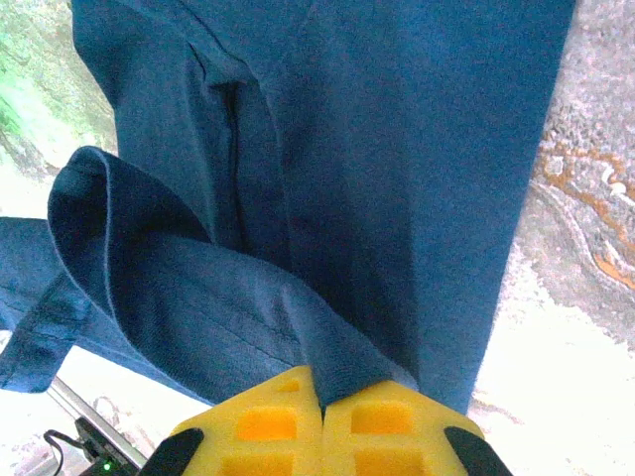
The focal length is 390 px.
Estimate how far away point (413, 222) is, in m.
0.138
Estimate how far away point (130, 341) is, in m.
0.132
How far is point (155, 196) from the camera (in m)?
0.141
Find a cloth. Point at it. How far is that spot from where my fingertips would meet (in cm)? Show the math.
Where the fingertips would meet: pixel (323, 385), depth: about 9.3 cm
Cloth: pixel (308, 202), depth: about 16.2 cm
Forward = object depth - fingertip depth = 16.2 - 9.3 = 6.9 cm
Right of the fingertips: about -0.6 cm
Down from the fingertips: about -5.0 cm
Straight-line distance = sqrt(forward^2 + right^2 + down^2) = sqrt(6.9^2 + (-0.6)^2 + (-5.0)^2) = 8.5 cm
